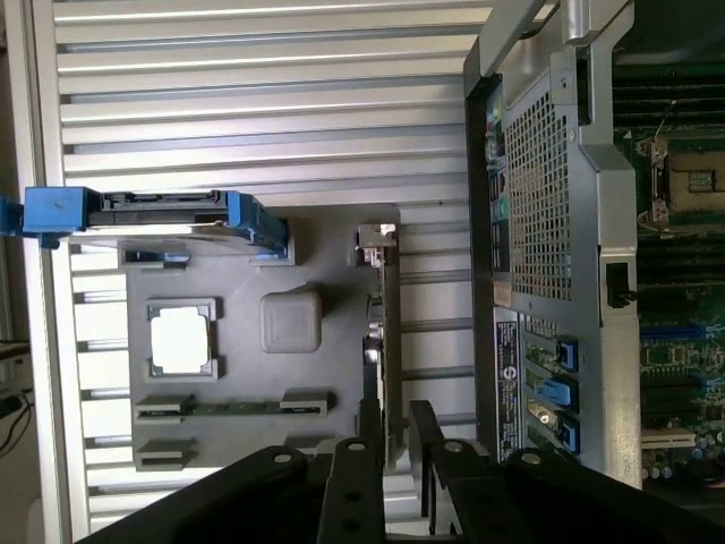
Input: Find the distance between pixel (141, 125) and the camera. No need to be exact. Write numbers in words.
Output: Thirty-six centimetres.
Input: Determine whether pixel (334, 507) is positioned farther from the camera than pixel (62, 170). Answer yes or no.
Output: No.
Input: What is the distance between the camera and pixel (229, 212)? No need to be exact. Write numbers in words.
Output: Twenty centimetres.
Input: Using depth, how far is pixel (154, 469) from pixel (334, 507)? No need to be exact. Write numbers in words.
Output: Thirty-one centimetres.
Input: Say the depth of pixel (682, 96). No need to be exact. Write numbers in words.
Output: Thirty-four centimetres.
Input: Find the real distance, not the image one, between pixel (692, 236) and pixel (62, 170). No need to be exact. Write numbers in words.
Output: Fifty centimetres.
